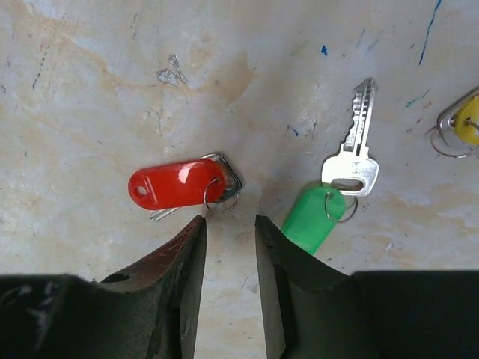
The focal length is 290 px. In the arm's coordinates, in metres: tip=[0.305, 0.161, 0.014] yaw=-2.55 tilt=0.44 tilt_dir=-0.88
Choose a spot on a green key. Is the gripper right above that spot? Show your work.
Green key: pixel (307, 227)
Spot straight below the gripper: (232, 218)
Error right in the image ~ 0.038 m
Error up in the image ~ -0.001 m
Image right, in the arm's axes = (cos(yaw), sin(yaw)) = (cos(-2.55), sin(-2.55)) = (-0.830, -0.558)
Image up, in the arm's axes = (-sin(yaw), cos(yaw)) = (0.558, -0.830)
Move = error right * image right + error up * image up = 0.038 * (-0.830, -0.558) + (-0.001) * (0.558, -0.830) = (-0.032, -0.020) m
Goal = tip + move = (0.305, 0.161) + (-0.032, -0.020) = (0.273, 0.141) m
Distance to move = sqrt((-0.032)**2 + (-0.020)**2) = 0.038 m
Lined up (within 0.02 m)? 0.038 >= 0.02, so no
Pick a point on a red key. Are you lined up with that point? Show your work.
Red key: pixel (175, 185)
Spot straight below the gripper: (232, 218)
Error right in the image ~ -0.026 m
Error up in the image ~ 0.020 m
Image right, in the arm's axes = (cos(yaw), sin(yaw)) = (cos(-2.55), sin(-2.55)) = (-0.830, -0.558)
Image up, in the arm's axes = (-sin(yaw), cos(yaw)) = (0.558, -0.830)
Move = error right * image right + error up * image up = -0.026 * (-0.830, -0.558) + 0.020 * (0.558, -0.830) = (0.033, -0.002) m
Goal = tip + move = (0.305, 0.161) + (0.033, -0.002) = (0.338, 0.159) m
Distance to move = sqrt(0.033**2 + (-0.002)**2) = 0.033 m
Lined up (within 0.02 m)? 0.033 >= 0.02, so no
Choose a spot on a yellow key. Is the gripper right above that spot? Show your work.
Yellow key: pixel (466, 131)
Spot straight below the gripper: (232, 218)
Error right in the image ~ 0.098 m
Error up in the image ~ 0.051 m
Image right, in the arm's axes = (cos(yaw), sin(yaw)) = (cos(-2.55), sin(-2.55)) = (-0.830, -0.558)
Image up, in the arm's axes = (-sin(yaw), cos(yaw)) = (0.558, -0.830)
Move = error right * image right + error up * image up = 0.098 * (-0.830, -0.558) + 0.051 * (0.558, -0.830) = (-0.053, -0.097) m
Goal = tip + move = (0.305, 0.161) + (-0.053, -0.097) = (0.252, 0.064) m
Distance to move = sqrt((-0.053)**2 + (-0.097)**2) = 0.111 m
Lined up (within 0.02 m)? 0.111 >= 0.02, so no
